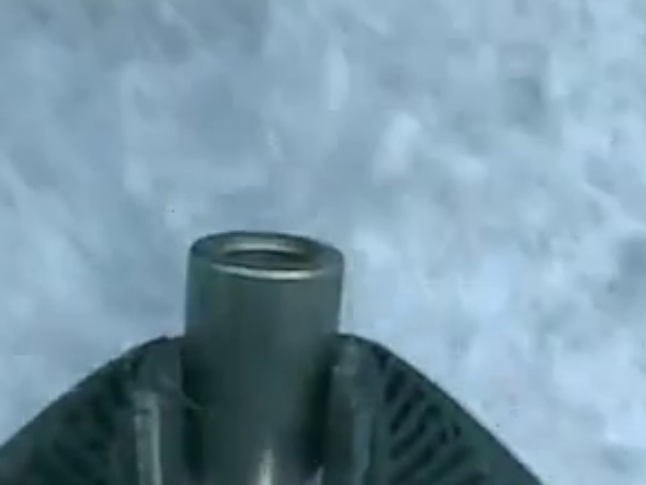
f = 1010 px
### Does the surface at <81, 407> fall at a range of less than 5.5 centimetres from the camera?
No.

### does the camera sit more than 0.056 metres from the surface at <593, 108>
Yes.

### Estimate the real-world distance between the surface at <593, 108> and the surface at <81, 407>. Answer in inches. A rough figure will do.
3 inches.

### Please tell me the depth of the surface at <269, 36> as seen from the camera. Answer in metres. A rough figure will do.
0.13 metres.

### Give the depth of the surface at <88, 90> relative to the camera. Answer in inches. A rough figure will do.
5 inches.

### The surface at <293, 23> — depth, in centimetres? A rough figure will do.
13 centimetres.

